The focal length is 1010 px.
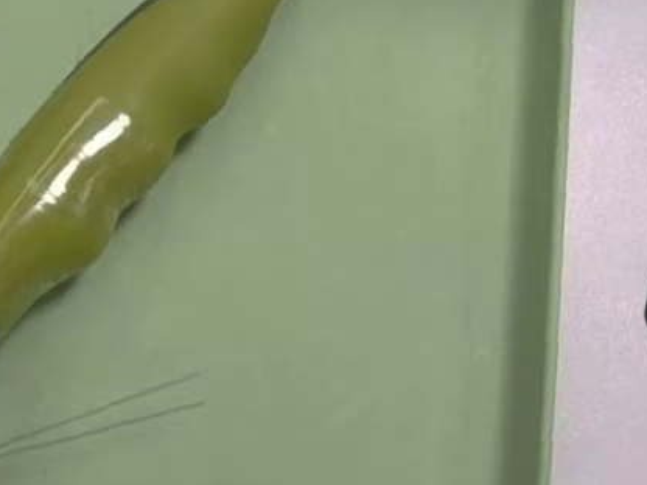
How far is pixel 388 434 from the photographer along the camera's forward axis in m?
0.233

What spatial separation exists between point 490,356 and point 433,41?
0.257 ft

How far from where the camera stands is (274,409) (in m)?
0.229

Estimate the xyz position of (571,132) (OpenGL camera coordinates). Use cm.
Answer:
(6.0, 2.7, -26.0)

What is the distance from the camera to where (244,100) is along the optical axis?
0.792 ft

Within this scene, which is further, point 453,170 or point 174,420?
point 453,170

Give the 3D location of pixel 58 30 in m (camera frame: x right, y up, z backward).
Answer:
(-0.063, 0.050, -0.235)

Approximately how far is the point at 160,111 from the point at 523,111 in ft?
0.309

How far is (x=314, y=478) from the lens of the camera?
22.8 centimetres

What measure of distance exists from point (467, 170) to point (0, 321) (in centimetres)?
11.8

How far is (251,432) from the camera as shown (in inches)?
8.92

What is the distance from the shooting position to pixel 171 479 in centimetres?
22.1

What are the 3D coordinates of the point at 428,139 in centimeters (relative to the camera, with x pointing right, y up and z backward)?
(2.4, 2.5, -25.0)

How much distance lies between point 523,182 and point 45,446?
0.426 feet

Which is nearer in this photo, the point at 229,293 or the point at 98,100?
the point at 98,100

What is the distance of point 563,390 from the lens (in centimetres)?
24.6

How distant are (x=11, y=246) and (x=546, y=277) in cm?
12.5

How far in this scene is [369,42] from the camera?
25.1 centimetres

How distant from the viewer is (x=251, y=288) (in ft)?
0.765
